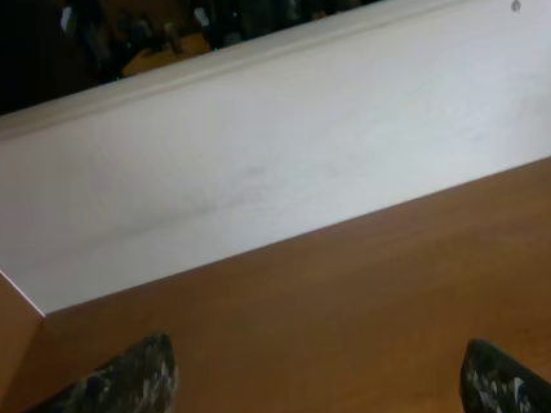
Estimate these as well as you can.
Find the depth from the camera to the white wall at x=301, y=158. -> 80.0 cm
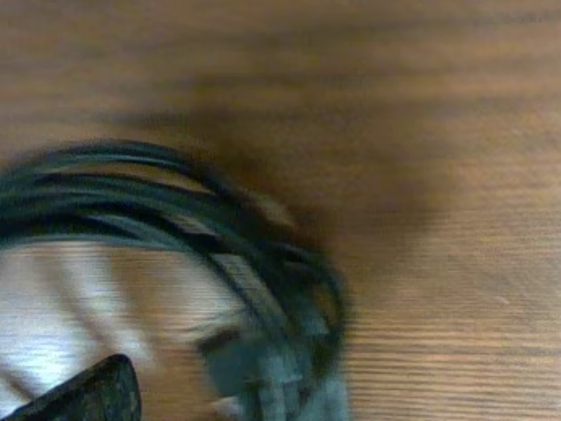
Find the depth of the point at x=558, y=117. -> 13.0 cm
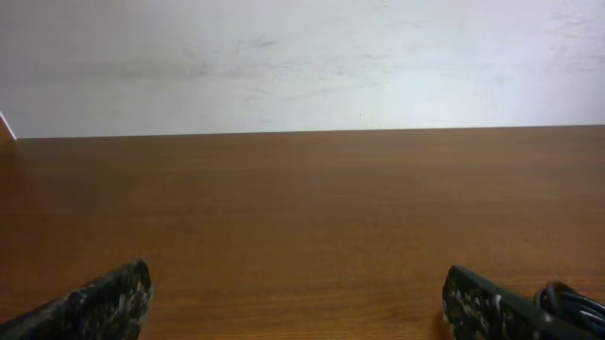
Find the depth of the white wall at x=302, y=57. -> 56.1 cm
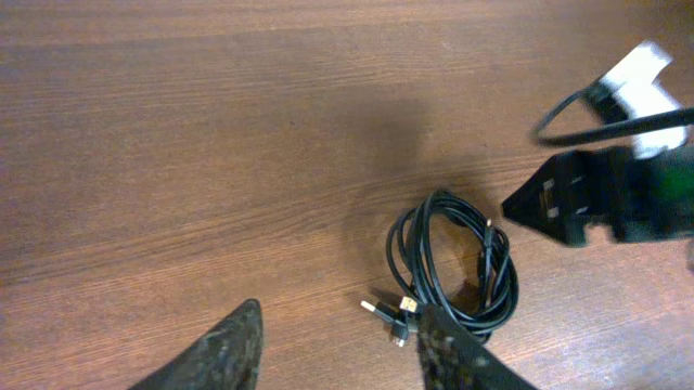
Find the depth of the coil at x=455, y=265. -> 36.2 cm
